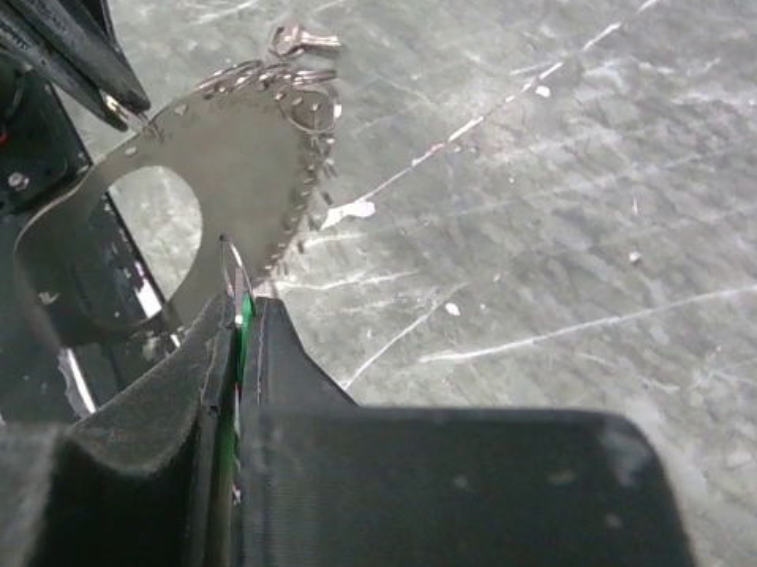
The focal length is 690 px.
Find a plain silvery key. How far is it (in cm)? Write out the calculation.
Pixel: (296, 40)
Edges: (269, 44), (327, 35)
Apparent size = √((327 − 269)² + (44 − 35)²) = 59 px
Actual size ≈ 4.0 cm
Distance from the camera = focal length × actual size / apparent size = 690 × 4.0 / 59 = 46.8 cm
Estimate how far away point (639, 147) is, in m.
0.371
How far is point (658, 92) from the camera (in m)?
0.380
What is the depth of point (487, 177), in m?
0.389
